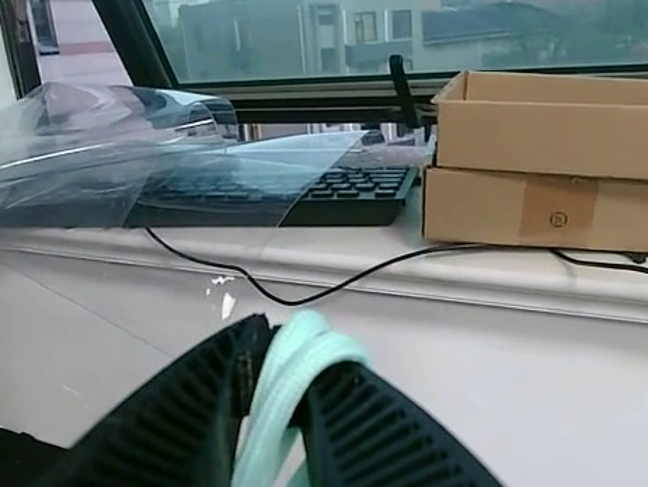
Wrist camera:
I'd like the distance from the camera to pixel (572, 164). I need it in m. 0.401 metres
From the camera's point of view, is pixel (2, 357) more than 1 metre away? no
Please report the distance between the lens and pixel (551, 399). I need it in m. 0.472 metres
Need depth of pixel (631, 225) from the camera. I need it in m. 0.419 metres
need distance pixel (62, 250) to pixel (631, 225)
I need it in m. 0.462 metres
